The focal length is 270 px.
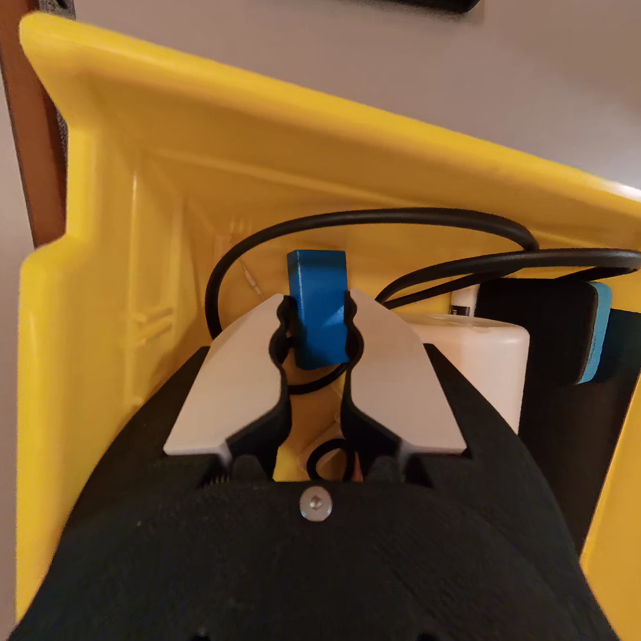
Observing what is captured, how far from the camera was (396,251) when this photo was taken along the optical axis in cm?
13.3

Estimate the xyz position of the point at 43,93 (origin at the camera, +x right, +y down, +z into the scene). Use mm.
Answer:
(-121, -99, 117)

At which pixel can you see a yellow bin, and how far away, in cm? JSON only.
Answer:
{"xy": [180, 125], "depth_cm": 5.7}

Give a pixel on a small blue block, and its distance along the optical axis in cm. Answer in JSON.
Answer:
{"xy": [317, 305], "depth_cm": 13.2}

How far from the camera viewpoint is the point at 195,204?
0.10 metres

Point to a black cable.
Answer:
(381,216)

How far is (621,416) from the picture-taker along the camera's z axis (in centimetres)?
12.1

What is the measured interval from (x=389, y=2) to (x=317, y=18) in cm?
4.4

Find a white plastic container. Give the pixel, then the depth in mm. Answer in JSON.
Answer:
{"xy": [482, 361], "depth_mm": 110}

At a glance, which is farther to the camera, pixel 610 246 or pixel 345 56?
pixel 345 56

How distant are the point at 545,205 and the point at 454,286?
5.9 centimetres

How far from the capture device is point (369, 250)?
0.14 meters

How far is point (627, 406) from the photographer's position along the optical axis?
0.12 m

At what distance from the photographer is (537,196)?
0.234 feet

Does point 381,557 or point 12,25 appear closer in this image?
point 381,557

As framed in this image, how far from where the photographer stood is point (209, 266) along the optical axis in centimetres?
13.3

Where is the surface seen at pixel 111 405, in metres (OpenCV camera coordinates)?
(-0.051, 0.021, 0.066)

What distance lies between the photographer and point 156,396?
7.5 centimetres

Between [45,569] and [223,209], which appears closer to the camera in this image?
[45,569]

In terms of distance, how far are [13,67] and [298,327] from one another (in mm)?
160

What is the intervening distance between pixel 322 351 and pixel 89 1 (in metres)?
0.18
